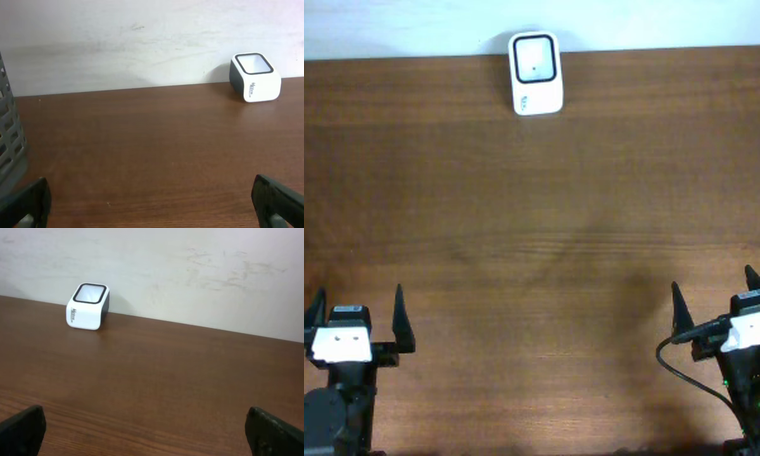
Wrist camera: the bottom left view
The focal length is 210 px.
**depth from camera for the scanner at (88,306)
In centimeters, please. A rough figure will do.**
51 centimeters

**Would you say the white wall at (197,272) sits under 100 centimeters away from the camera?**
Yes

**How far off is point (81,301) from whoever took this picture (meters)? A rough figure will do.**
0.52 meters

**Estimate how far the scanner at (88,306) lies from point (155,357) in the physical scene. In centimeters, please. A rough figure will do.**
21 centimeters

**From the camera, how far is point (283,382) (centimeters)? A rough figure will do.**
43 centimeters

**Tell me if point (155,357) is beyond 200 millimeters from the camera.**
Yes

